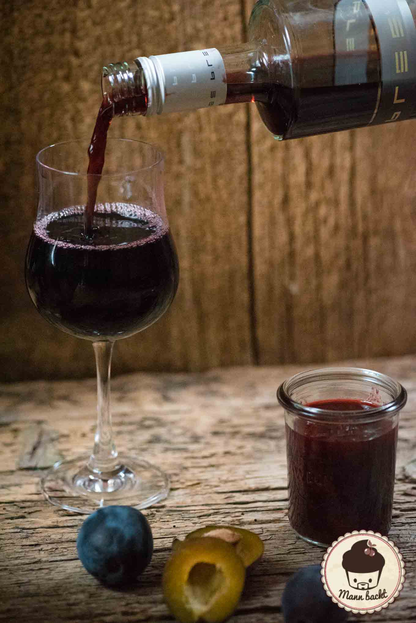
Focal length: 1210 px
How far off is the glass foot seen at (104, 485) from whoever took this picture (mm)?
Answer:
Somewhere near 686 mm.
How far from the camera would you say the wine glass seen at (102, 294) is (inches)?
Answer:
It's roughly 24.2 in from the lens.
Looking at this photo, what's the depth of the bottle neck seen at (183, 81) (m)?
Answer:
That's 0.578 m.
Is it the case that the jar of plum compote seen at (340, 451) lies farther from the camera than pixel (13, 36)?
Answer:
no
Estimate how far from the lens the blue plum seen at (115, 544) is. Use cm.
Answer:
It's 58.0 cm away.
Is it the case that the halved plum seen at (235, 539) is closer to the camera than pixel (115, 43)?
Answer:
yes
